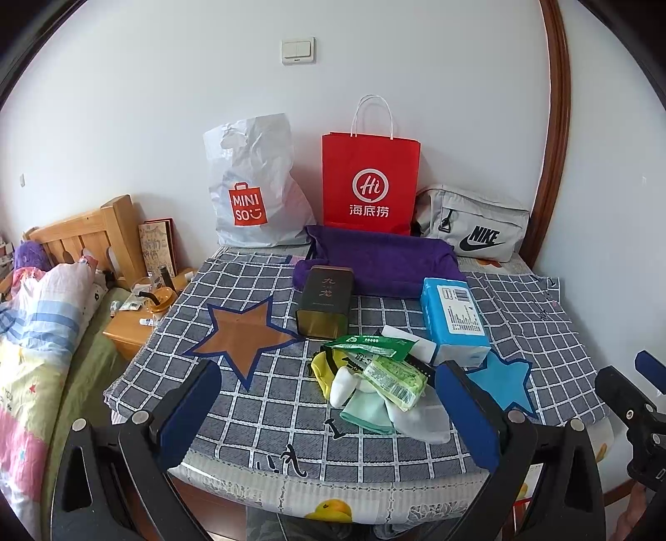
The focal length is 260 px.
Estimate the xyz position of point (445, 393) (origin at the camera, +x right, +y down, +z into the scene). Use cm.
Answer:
(5.0, 4.5, 9.6)

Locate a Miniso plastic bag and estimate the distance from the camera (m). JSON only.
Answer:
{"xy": [254, 187], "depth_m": 0.495}

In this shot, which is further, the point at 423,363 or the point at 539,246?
the point at 539,246

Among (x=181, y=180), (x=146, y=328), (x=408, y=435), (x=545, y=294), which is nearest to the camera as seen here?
(x=408, y=435)

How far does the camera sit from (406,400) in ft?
0.875

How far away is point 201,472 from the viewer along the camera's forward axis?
222mm

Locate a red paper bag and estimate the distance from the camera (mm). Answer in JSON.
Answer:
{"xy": [370, 183], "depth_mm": 559}

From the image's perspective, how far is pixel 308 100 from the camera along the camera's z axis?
53.9cm

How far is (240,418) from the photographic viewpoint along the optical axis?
29.0 cm

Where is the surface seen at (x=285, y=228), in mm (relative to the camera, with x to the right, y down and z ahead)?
(-102, -143, 582)

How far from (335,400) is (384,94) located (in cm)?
69.5

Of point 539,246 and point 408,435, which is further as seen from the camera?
point 539,246

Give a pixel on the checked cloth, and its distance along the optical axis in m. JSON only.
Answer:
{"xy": [258, 399], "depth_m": 0.312}

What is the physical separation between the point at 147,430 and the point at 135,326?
78.5cm

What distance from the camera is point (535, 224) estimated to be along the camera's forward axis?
0.650m

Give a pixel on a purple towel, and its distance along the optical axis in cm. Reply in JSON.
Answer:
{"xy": [374, 258], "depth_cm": 58.6}

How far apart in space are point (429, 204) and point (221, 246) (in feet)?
1.849

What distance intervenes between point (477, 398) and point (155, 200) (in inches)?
39.49

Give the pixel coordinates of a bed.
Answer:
(37, 316)

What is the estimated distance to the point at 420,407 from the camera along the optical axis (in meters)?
0.303

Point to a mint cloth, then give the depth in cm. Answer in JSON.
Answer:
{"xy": [366, 409], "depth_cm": 29.1}

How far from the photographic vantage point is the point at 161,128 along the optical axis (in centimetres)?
56.9

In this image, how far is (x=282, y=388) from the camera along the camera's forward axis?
1.079 ft
